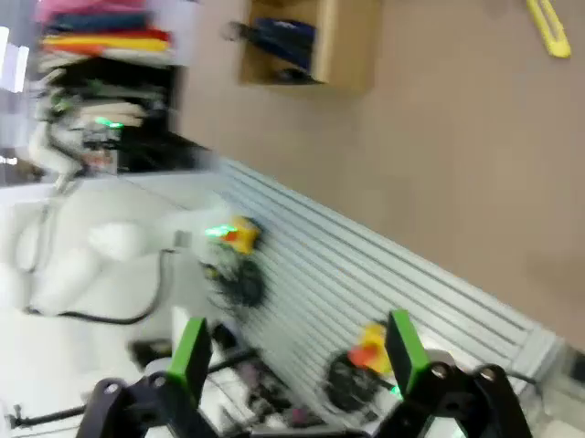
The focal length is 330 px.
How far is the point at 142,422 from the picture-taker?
0.087 metres

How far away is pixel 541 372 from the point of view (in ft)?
1.313

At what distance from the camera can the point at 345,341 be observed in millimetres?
726

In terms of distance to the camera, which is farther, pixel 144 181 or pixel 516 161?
pixel 144 181

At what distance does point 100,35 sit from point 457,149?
6.194ft

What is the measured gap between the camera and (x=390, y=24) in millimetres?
397

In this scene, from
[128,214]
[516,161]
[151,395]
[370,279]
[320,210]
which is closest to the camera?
[151,395]

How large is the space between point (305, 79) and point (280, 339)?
719 millimetres

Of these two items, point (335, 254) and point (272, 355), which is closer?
point (335, 254)

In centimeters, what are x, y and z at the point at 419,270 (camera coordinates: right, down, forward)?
(22.7, 8.0, 56.7)

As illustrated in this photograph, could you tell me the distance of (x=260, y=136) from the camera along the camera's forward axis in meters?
0.661

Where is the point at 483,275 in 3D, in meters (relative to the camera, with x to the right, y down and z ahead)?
(0.233, 0.060, 0.357)

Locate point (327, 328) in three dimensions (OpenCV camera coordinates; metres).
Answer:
(0.082, 0.244, 0.768)

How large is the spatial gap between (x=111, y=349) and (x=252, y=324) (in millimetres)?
1653

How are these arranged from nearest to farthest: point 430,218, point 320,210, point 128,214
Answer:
point 430,218 < point 320,210 < point 128,214

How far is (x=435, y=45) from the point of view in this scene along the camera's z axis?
0.355 m

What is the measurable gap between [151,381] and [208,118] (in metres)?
0.828

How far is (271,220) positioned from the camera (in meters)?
0.883

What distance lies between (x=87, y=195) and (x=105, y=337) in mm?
1027

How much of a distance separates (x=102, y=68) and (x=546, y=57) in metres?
1.985

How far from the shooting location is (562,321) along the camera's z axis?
0.281 meters

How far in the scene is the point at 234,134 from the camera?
73.8 cm

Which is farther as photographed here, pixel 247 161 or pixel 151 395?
pixel 247 161
